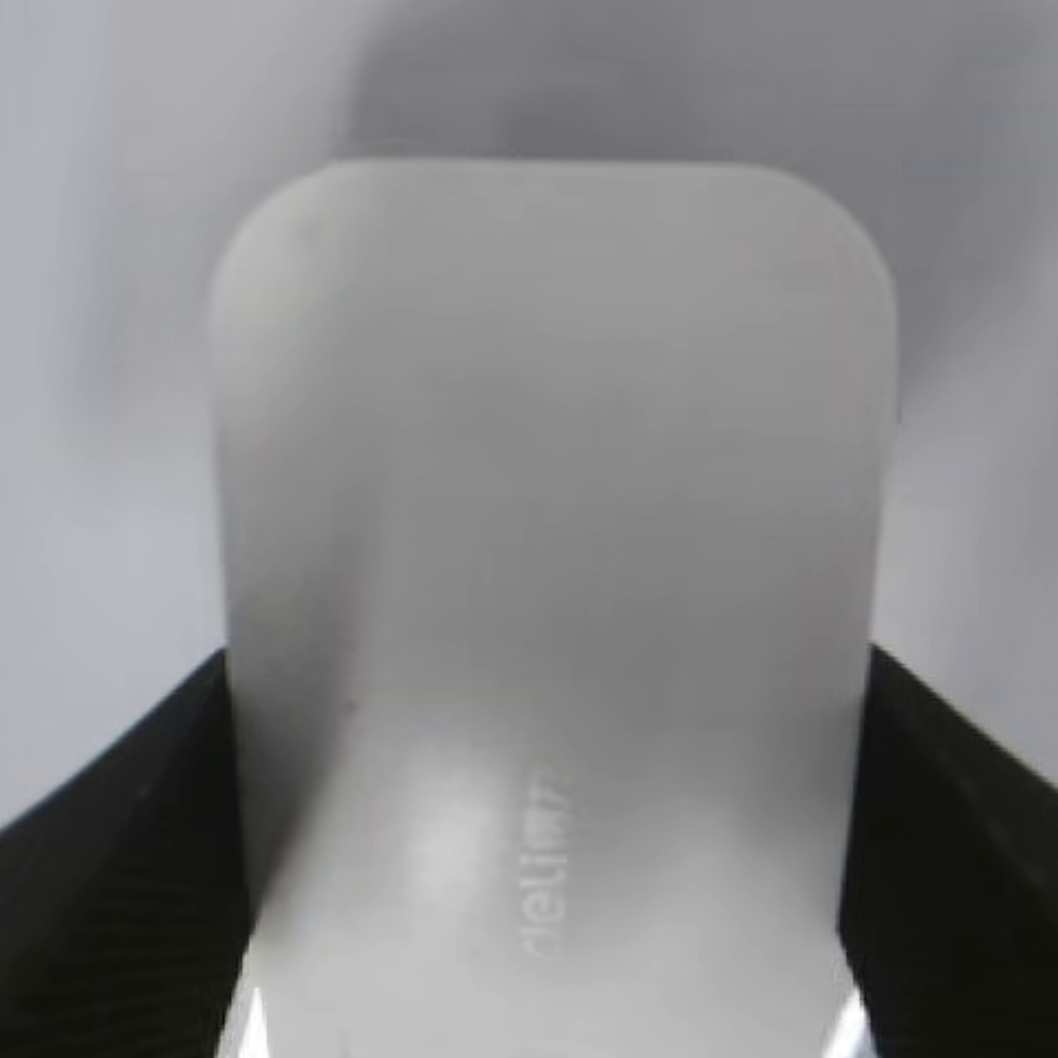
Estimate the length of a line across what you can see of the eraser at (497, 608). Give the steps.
Actual span ≈ 5.9 cm
Endpoints: (228, 608), (869, 608)
Apparent span = 869 − 228 = 641 px
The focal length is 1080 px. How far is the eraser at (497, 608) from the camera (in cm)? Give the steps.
Depth = focal length × actual span ÷ apparent span = 1080 × 5.9 ÷ 641 = 9.9 cm
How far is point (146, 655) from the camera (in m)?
0.18
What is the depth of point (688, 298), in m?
0.09
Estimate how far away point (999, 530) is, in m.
0.18
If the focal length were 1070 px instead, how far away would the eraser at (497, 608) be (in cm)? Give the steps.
Depth = focal length × actual span ÷ apparent span = 1070 × 5.9 ÷ 641 = 9.8 cm
